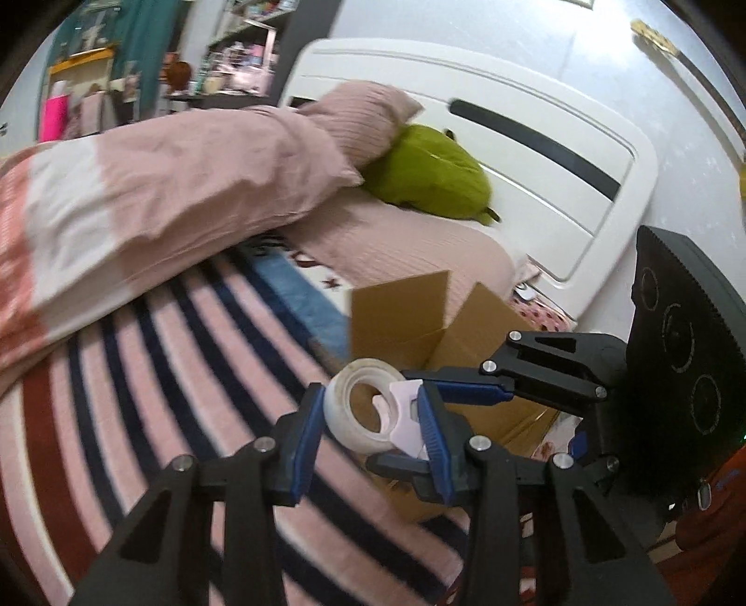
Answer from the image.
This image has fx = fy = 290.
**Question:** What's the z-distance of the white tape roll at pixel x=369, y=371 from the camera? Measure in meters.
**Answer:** 0.125 meters.

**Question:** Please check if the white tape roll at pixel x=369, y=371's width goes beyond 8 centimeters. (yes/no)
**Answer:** No.

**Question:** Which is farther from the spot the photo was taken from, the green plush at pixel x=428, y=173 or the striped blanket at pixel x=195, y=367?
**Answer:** The green plush.

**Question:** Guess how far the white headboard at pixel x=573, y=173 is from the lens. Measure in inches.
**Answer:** 20.1 inches.

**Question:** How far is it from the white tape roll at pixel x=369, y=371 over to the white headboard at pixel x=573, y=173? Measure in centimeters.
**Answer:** 73.5 centimeters.

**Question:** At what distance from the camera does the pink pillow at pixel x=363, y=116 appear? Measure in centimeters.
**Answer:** 46.7 centimeters.

